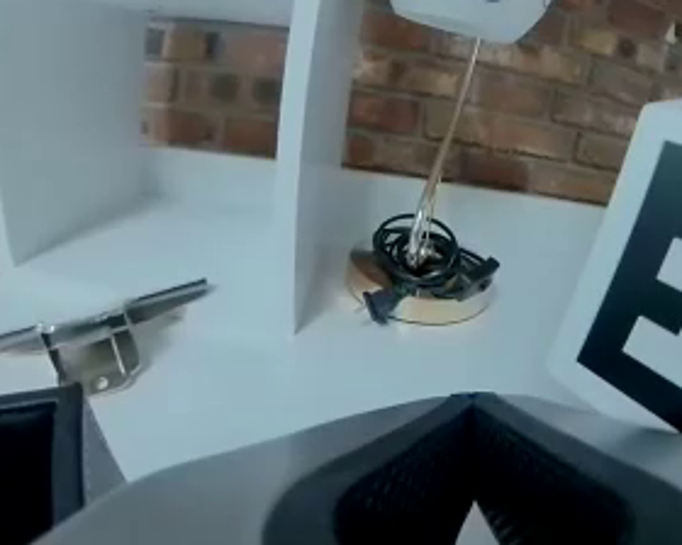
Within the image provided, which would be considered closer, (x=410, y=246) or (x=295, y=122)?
(x=295, y=122)

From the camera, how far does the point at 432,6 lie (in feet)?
0.618

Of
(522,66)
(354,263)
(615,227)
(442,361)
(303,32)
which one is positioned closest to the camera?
(615,227)

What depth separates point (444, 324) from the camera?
31.3 cm

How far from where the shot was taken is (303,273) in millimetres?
303

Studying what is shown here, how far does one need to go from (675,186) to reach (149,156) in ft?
1.808

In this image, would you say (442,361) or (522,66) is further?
(522,66)

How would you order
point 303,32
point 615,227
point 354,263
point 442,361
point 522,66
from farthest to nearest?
point 522,66
point 354,263
point 442,361
point 303,32
point 615,227

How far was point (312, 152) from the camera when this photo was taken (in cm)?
26.4

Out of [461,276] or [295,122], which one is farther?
[461,276]

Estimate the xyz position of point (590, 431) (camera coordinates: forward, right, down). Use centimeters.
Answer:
(7.2, 5.6, 4.1)

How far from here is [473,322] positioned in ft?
1.043

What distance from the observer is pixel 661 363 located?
0.050 meters

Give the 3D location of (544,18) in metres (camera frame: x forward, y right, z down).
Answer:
(0.381, 0.264, -0.358)

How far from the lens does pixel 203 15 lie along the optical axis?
0.377 m

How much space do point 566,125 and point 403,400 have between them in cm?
47.0

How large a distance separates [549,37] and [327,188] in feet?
1.265

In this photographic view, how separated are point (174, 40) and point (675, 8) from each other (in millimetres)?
778

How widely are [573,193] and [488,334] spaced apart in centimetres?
35.6

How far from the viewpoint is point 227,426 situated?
21.8cm

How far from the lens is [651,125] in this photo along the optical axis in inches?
1.81

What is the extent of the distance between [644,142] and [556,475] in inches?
2.80

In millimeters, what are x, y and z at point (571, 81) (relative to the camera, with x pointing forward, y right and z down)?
(416, 323, -280)
